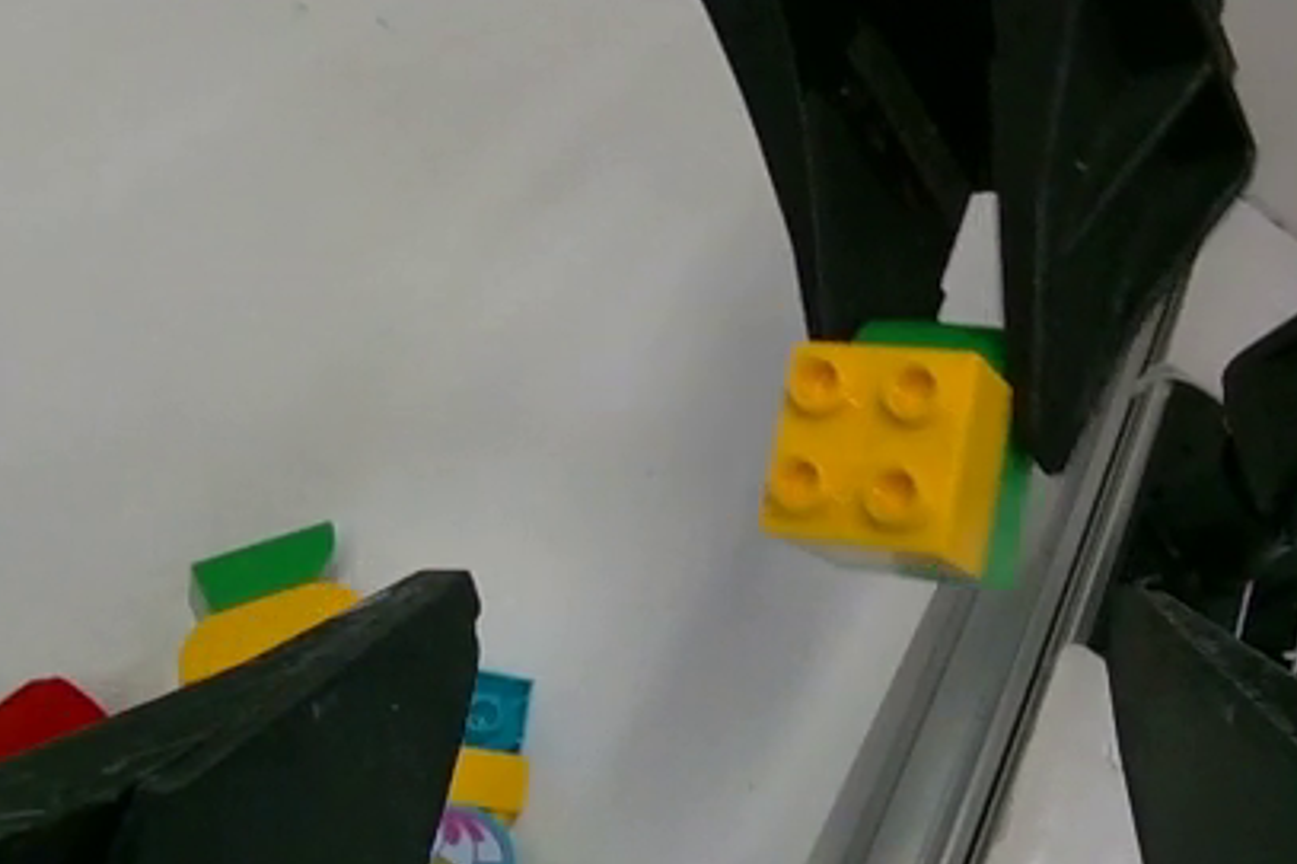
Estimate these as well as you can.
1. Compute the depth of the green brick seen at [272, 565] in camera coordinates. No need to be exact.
0.42 m.
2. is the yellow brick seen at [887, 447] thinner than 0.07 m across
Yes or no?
Yes.
